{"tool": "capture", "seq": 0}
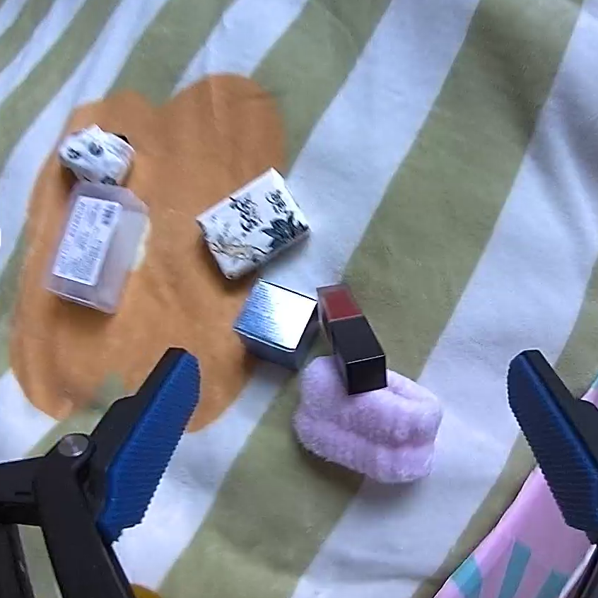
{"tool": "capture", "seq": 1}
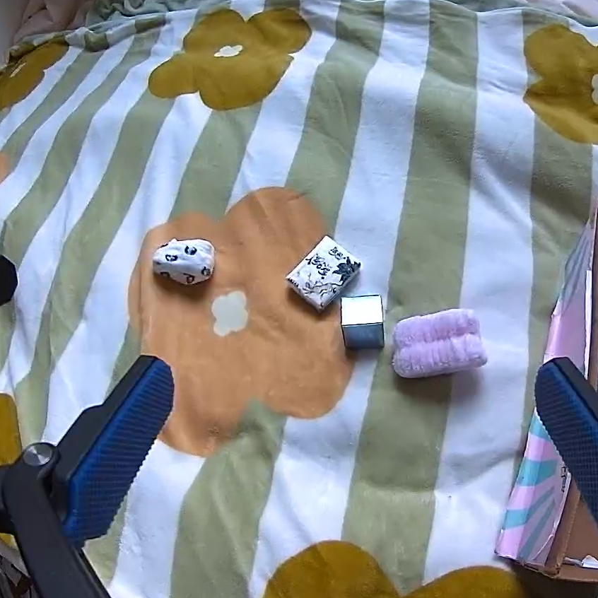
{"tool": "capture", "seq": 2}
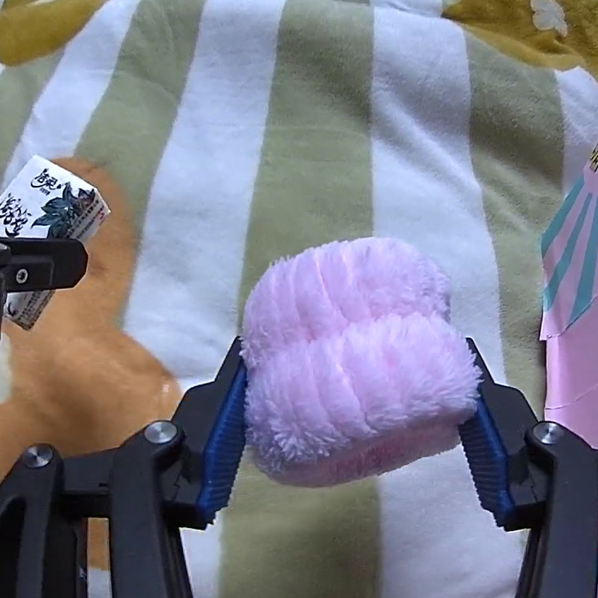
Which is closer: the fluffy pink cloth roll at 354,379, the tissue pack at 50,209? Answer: The fluffy pink cloth roll.
